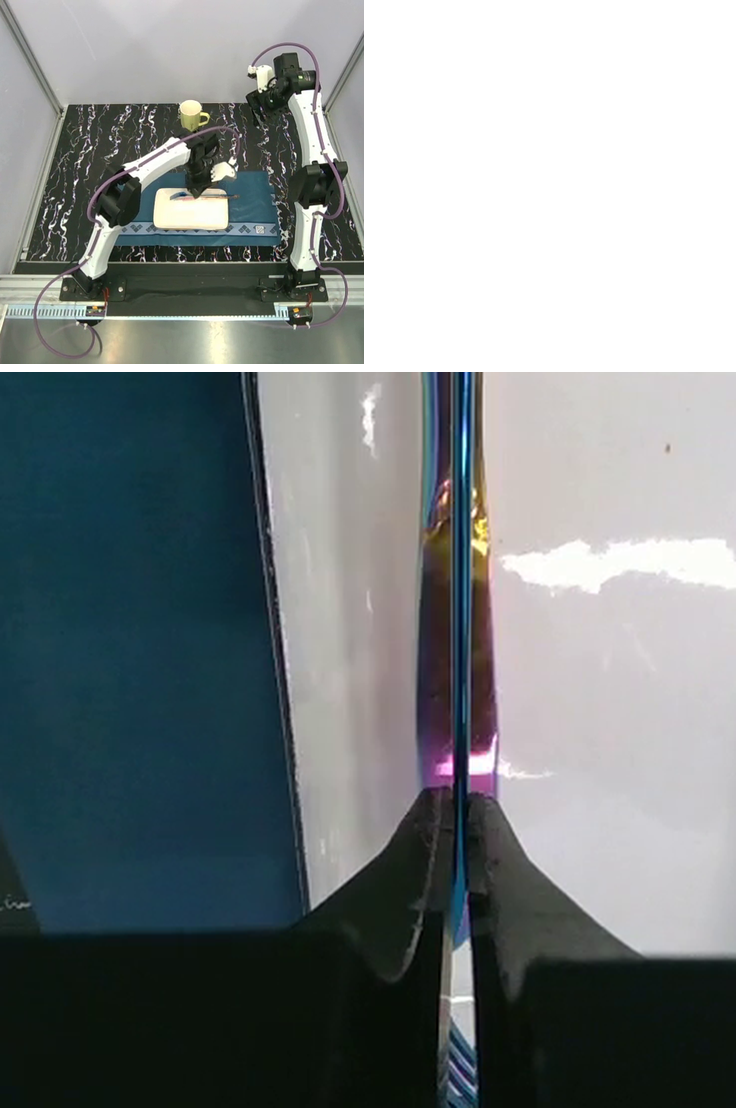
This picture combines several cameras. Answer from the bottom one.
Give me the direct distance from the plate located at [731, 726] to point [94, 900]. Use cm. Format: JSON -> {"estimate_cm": 19.1}
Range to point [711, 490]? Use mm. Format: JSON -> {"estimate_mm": 171}
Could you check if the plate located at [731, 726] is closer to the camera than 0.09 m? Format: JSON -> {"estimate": false}
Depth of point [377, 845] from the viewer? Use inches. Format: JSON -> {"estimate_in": 8.8}
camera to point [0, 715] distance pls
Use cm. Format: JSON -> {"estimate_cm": 21.1}
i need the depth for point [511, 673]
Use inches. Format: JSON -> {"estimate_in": 7.7}
